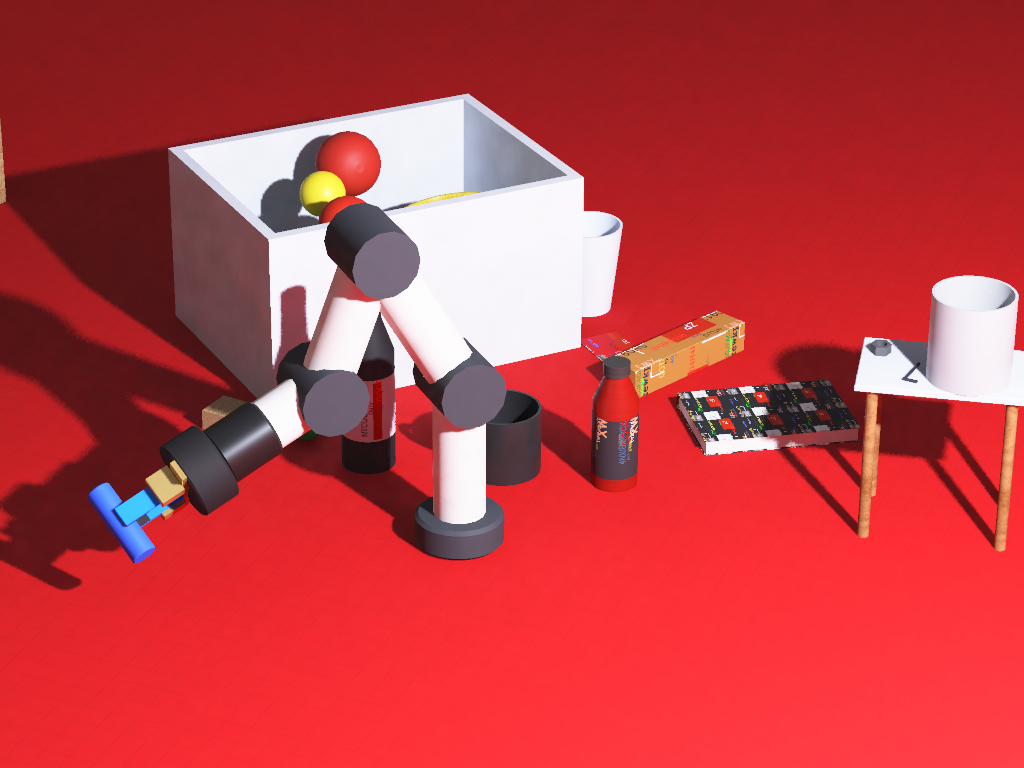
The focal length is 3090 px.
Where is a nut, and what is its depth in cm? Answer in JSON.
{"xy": [881, 347], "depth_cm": 326.6}
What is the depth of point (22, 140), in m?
4.276
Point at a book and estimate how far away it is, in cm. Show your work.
Pixel: (767, 417)
Edge pixels: (687, 424), (848, 410)
Size in the image = √((848 − 687)² + (424 − 410)²) = 162 px
True size ≈ 18.6 cm
Depth = focal length × true size ÷ size in the image = 3090 × 18.6 ÷ 162 = 354.8 cm
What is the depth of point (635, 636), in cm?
311.1
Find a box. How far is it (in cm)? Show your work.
Pixel: (684, 351)
Edge pixels: (675, 329), (694, 372)
Size in the image = √((694 − 675)² + (372 − 329)²) = 47 px
True size ≈ 5.6 cm
Depth = focal length × true size ÷ size in the image = 3090 × 5.6 ÷ 47 = 368.2 cm
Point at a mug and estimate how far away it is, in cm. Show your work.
Pixel: (971, 335)
Edge pixels: (929, 332), (1014, 339)
Size in the image = √((1014 − 929)² + (339 − 332)²) = 85 px
True size ≈ 8.7 cm
Depth = focal length × true size ÷ size in the image = 3090 × 8.7 ÷ 85 = 316.3 cm
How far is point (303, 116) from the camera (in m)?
4.364
